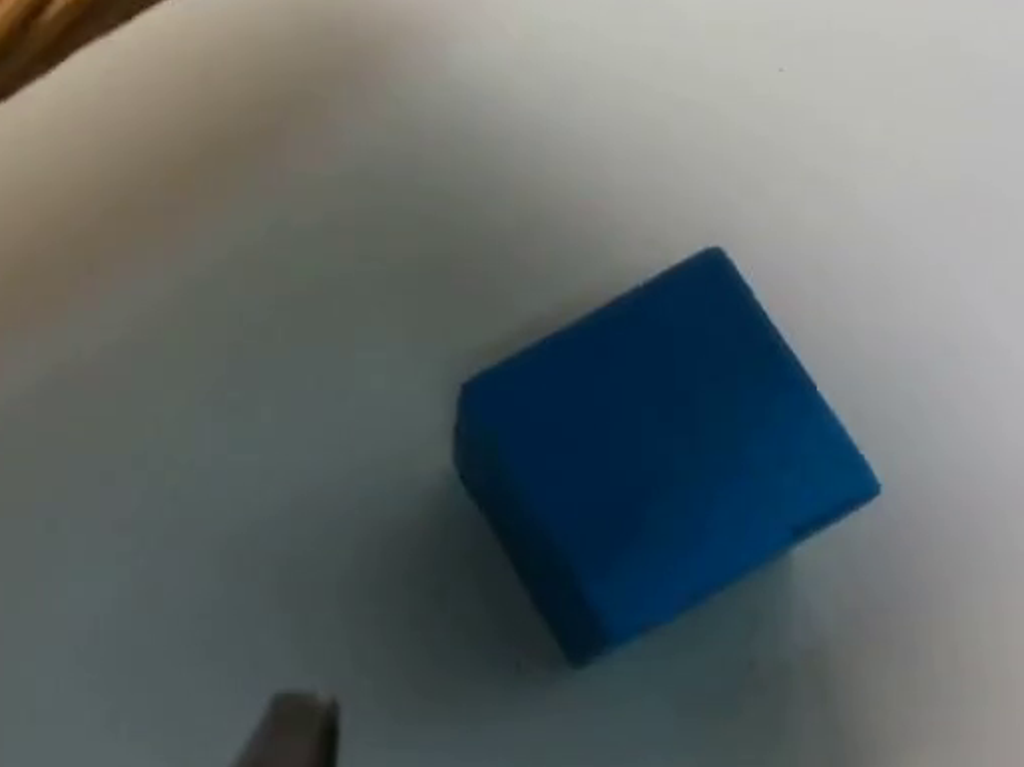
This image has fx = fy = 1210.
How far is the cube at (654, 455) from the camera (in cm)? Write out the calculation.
Actual span ≈ 4.7 cm
Opposite edges: (574, 322), (731, 583)
Apparent span = √((731 - 574)² + (583 - 322)²) = 305 px
Distance from the camera = focal length · actual span / apparent span = 1210 · 4.7 / 305 = 18.6 cm
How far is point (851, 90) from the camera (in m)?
0.264
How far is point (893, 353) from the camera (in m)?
0.248
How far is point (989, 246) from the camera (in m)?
0.254
